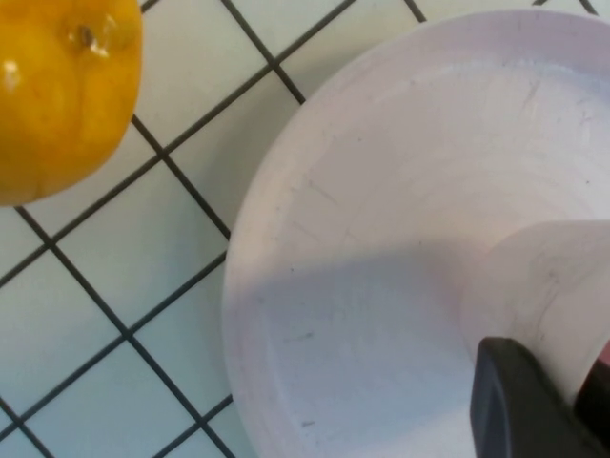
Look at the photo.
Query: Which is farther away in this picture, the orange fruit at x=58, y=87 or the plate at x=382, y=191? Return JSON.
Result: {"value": "plate"}
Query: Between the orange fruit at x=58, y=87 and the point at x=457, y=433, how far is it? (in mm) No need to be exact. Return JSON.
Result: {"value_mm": 168}
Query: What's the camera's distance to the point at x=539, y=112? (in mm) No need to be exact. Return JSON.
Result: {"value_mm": 198}
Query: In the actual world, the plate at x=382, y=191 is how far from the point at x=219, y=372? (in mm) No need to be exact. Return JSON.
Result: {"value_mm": 85}
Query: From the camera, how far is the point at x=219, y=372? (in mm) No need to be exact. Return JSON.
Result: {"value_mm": 205}
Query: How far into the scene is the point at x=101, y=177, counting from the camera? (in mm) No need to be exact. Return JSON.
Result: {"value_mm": 196}
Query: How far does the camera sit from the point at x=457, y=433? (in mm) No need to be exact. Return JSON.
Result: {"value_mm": 206}
